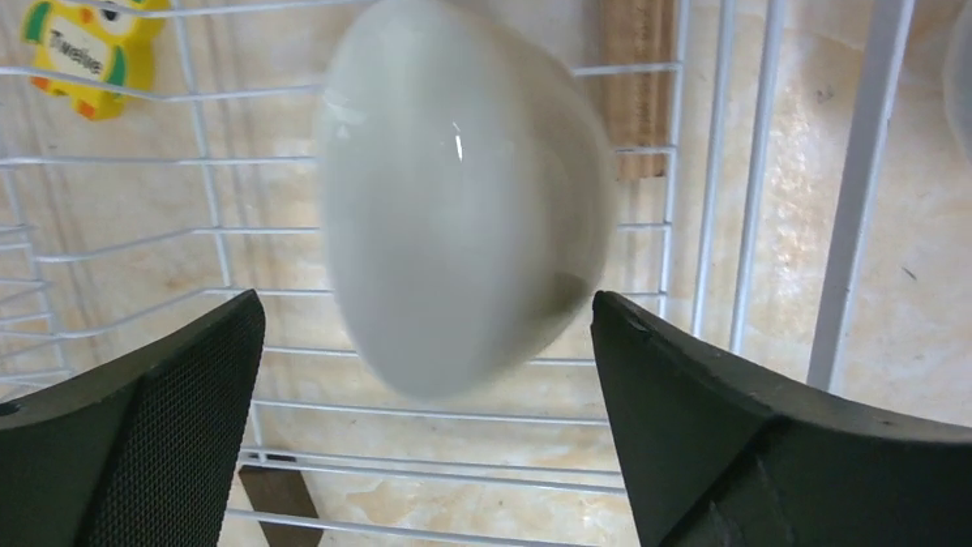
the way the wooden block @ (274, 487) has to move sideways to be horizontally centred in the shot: right.
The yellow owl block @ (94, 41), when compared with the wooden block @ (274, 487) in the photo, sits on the left.
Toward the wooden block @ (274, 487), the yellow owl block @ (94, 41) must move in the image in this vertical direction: down.
